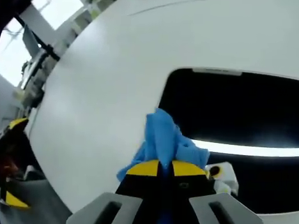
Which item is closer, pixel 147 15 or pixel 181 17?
pixel 181 17

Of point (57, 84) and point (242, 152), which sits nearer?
point (242, 152)

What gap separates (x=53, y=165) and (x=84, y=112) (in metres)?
0.150

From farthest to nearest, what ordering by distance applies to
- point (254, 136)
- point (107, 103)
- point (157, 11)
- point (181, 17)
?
point (157, 11)
point (181, 17)
point (107, 103)
point (254, 136)

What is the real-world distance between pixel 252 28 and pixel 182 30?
14.3 cm

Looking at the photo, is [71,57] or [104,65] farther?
[71,57]

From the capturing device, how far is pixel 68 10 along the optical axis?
10.693ft

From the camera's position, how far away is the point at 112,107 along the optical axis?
21.5cm

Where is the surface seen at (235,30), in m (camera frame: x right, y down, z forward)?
(0.151, -0.141, 0.170)

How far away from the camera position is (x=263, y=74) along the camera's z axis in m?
0.119

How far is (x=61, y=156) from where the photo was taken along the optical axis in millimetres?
227

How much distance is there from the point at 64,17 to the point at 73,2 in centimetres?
76.3

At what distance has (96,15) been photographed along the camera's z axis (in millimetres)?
2858

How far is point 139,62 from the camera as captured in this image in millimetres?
236

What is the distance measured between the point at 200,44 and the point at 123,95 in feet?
0.498

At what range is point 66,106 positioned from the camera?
11.76 inches

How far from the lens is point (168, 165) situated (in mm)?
106

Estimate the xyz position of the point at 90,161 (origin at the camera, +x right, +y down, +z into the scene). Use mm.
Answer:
(-91, 78, 187)

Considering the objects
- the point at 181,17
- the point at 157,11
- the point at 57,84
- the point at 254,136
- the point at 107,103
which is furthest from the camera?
the point at 57,84

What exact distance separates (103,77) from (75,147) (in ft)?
0.503

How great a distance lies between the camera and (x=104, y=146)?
0.186 m

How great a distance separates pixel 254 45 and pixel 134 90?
0.209 metres

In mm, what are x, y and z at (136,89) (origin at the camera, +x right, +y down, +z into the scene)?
(-20, -35, 207)
